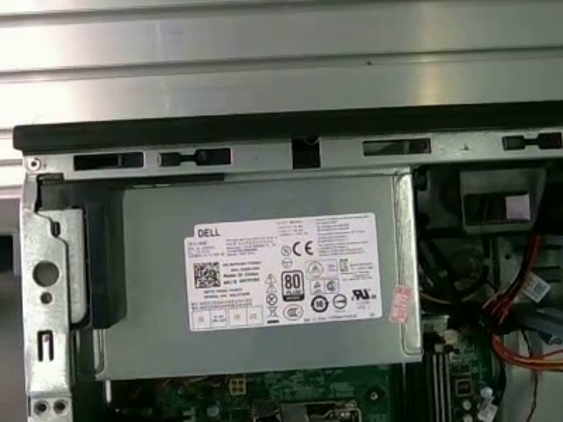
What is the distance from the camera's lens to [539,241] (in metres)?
0.33

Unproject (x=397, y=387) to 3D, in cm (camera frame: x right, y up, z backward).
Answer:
(7.5, -11.5, -36.6)

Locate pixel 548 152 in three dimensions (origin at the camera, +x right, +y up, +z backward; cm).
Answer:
(10.5, 2.3, -22.4)

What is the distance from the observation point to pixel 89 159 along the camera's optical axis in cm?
20.9

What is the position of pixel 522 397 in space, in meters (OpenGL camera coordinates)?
(0.154, -0.119, -0.364)

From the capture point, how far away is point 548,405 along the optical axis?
1.201 feet

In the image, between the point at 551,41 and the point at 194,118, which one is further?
the point at 551,41

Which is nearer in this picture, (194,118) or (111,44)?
(194,118)

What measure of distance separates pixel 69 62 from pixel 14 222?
11.6cm

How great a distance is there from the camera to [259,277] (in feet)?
0.73

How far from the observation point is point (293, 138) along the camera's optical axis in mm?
214

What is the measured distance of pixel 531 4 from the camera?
0.40 metres

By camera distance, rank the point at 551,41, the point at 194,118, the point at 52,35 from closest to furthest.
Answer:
1. the point at 194,118
2. the point at 52,35
3. the point at 551,41

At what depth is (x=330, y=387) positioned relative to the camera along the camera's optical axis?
0.36 meters

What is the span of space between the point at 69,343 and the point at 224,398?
0.570 ft

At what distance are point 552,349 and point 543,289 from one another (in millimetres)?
46

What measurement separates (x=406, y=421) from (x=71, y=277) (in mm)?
252

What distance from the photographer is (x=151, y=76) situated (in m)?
0.38

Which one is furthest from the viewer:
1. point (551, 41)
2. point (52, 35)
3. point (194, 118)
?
point (551, 41)

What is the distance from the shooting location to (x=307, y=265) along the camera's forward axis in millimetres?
224

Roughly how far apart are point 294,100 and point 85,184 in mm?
208

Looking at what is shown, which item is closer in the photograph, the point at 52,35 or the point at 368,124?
the point at 368,124

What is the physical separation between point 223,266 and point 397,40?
24.7 cm
